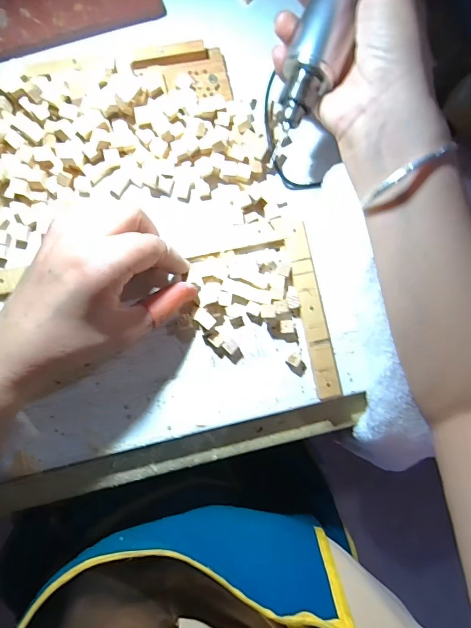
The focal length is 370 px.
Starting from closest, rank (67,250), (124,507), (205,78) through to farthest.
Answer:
(67,250)
(205,78)
(124,507)

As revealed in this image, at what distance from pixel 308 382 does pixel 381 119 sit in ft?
0.646

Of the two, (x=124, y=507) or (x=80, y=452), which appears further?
(x=124, y=507)

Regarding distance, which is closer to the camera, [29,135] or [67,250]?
[67,250]

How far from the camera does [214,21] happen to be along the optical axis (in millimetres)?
325

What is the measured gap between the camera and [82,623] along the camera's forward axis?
215 millimetres

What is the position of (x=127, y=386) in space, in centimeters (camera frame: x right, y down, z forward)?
(-8.6, 5.8, 29.6)

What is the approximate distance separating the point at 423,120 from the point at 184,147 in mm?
170

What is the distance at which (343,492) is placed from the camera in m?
0.456

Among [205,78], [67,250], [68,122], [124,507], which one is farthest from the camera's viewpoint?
[124,507]

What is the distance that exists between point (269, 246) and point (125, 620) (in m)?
0.278

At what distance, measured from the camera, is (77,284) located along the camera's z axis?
0.217 m

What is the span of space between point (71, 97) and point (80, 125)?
0.020 metres

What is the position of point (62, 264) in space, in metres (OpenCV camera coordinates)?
(-0.101, -0.029, 0.219)

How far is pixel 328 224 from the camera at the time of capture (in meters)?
0.310

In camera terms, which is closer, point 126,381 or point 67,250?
point 67,250

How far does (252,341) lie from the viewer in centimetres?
30.9

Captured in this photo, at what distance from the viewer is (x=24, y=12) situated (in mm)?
296

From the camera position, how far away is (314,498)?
1.482 ft

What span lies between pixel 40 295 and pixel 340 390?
236 millimetres

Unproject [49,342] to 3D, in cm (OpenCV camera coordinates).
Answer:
(-11.1, 1.7, 22.2)

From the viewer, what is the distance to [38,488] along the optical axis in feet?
0.965

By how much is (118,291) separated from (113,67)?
6.96 inches
